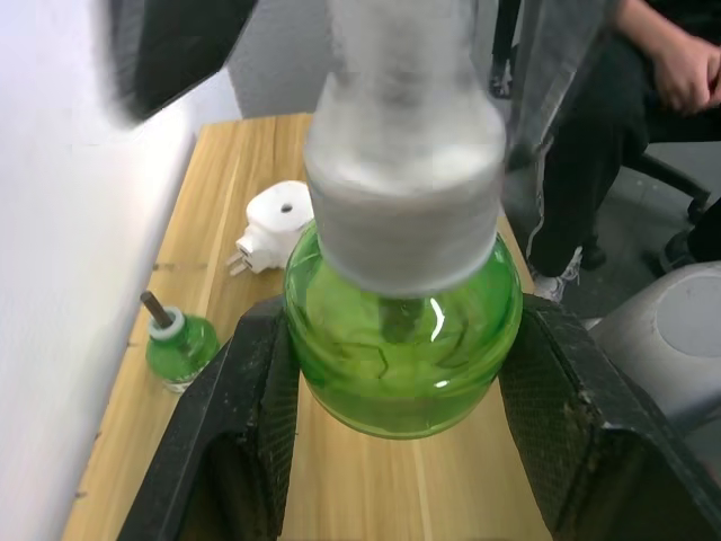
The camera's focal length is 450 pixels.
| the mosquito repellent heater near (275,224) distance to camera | 12.4 inches |
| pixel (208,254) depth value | 13.9 inches |
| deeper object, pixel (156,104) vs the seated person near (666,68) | the seated person near (666,68) |
